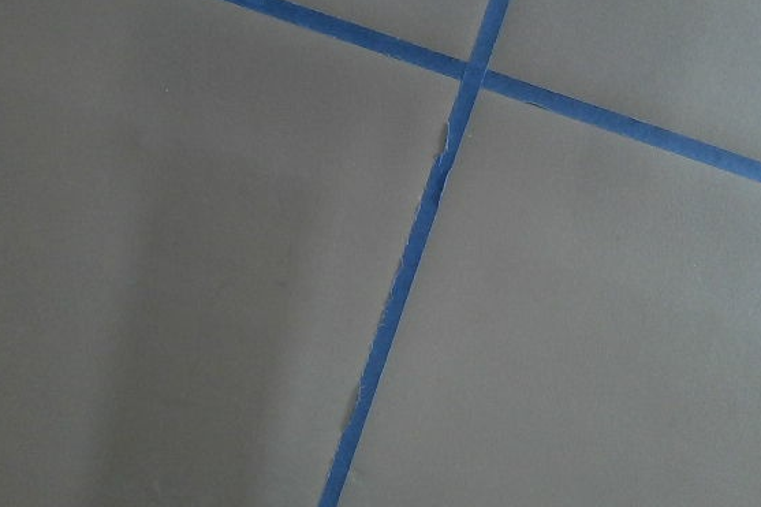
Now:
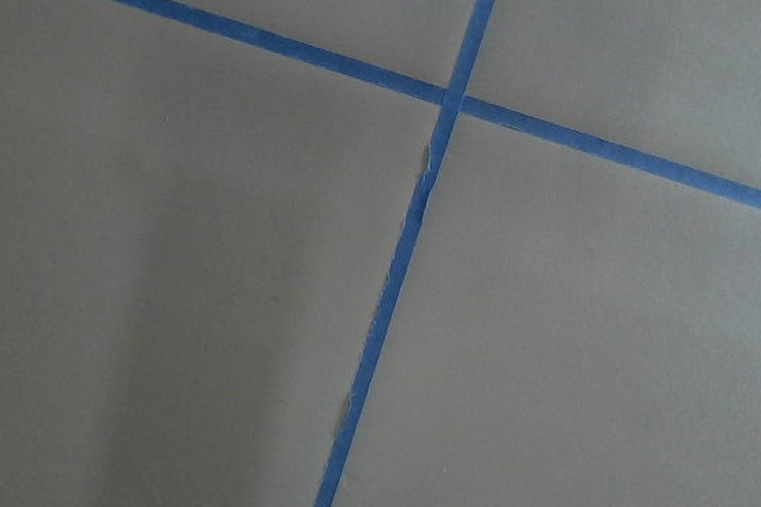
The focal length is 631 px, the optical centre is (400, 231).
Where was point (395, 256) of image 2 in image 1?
[409, 241]
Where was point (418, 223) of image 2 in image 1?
[434, 206]
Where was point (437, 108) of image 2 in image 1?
[457, 83]
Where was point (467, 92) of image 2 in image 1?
[490, 66]
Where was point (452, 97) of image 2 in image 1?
[474, 72]
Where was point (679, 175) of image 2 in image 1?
[716, 159]
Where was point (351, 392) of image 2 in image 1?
[361, 384]
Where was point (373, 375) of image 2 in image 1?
[384, 366]
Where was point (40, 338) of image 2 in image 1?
[34, 321]
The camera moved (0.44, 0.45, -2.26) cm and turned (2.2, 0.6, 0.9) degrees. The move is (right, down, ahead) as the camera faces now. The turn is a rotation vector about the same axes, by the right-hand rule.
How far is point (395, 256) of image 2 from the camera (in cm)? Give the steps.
Same point in image 1: (409, 241)
Lens distortion: small
With the camera's turn undone = (409, 241) rotated by (-2.2, -0.6, -0.9) degrees = (403, 265)
Disparity in y = 265 - 256 = 9 px, too small to triangulate
Estimated depth: about 36.3 cm
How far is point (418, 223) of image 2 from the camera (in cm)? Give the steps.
Same point in image 1: (434, 206)
Lens distortion: small
With the camera's turn undone = (434, 206) rotated by (-2.2, -0.6, -0.9) degrees = (427, 230)
Disparity in x = 427 - 418 = 9 px, too small to triangulate
Estimated depth: about 36.2 cm
